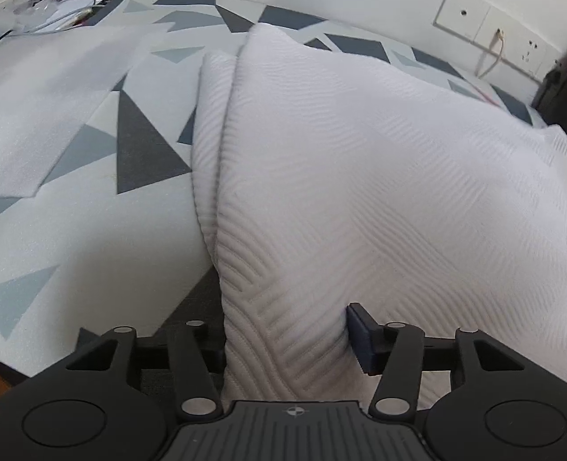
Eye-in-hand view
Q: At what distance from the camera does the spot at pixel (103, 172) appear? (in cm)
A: ~19.8 cm
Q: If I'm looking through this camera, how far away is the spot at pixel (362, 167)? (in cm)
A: ~23.6 cm
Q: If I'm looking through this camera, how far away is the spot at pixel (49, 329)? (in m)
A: ~0.134 m
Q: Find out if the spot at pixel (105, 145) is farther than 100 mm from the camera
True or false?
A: true
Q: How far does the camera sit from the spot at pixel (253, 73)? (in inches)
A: ~10.0 in
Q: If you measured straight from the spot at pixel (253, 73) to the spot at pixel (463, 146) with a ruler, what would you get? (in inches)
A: ~8.4 in
